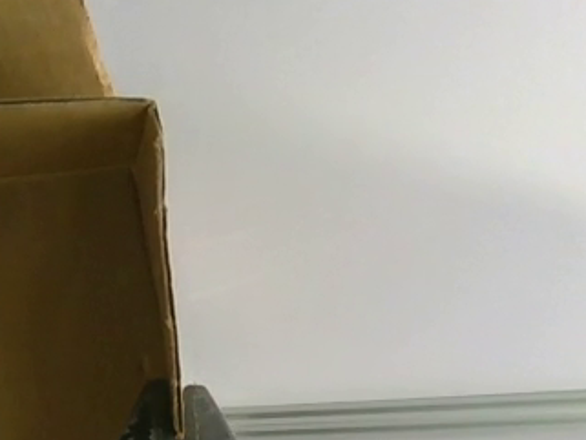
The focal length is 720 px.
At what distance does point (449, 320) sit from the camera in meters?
0.74

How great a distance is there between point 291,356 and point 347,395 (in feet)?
0.28

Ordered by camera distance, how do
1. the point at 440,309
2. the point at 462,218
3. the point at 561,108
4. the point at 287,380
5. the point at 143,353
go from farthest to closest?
the point at 287,380 > the point at 440,309 > the point at 462,218 > the point at 561,108 > the point at 143,353

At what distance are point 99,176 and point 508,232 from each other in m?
0.56

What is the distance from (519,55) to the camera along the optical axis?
0.58 m

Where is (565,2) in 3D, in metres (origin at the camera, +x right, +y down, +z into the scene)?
(0.188, -0.151, 0.556)

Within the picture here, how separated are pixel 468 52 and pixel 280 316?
31.2cm

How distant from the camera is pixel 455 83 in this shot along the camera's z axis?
59.3cm

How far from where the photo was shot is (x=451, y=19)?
22.16 inches

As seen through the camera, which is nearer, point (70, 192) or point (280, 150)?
point (70, 192)

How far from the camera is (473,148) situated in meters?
0.63

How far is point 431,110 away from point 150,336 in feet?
1.60

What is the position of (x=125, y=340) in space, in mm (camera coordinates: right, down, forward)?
(-37, 27, 154)

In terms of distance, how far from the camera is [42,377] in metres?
0.15

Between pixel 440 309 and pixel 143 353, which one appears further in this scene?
pixel 440 309

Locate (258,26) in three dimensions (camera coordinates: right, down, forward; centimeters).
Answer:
(-2.8, -14.6, 56.7)

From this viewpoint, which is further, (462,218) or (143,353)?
(462,218)

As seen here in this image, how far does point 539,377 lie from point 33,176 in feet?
2.35

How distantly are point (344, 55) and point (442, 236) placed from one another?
0.649 feet

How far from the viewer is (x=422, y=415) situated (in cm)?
79.0

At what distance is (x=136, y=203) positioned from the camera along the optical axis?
0.16m

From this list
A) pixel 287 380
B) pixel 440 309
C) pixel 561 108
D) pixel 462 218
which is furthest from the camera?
pixel 287 380

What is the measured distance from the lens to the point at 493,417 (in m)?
0.78
